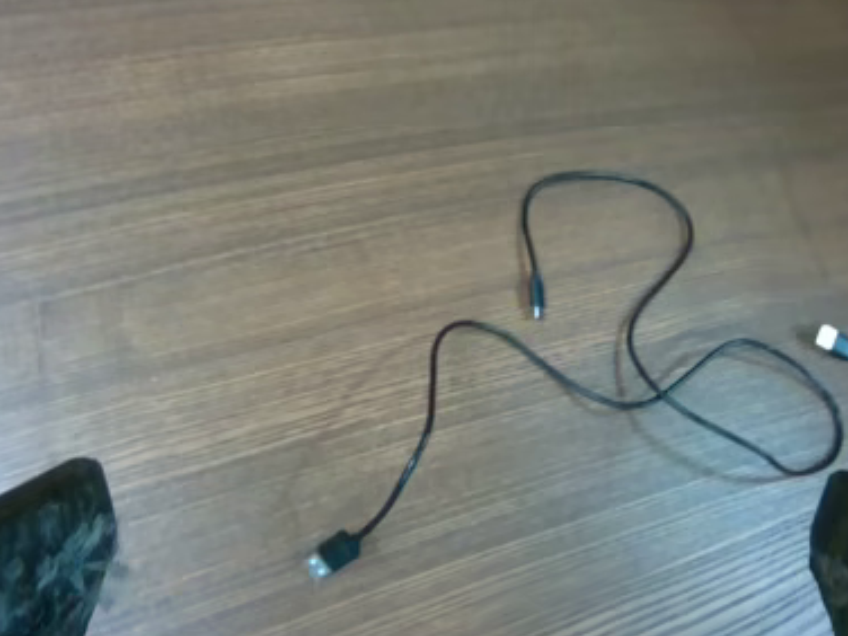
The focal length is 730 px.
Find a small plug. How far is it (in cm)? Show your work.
Location: (339, 551)
Endpoints: (309, 568), (358, 539)
Size in the image = sqrt((358 - 309)**2 + (568 - 539)**2) = 57 px
Real size ~ 2.6 cm
Depth = focal length * real size / size in the image = 730 * 2.6 / 57 = 33.3 cm
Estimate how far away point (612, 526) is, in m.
0.395
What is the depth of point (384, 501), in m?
0.372
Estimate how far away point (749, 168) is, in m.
0.530
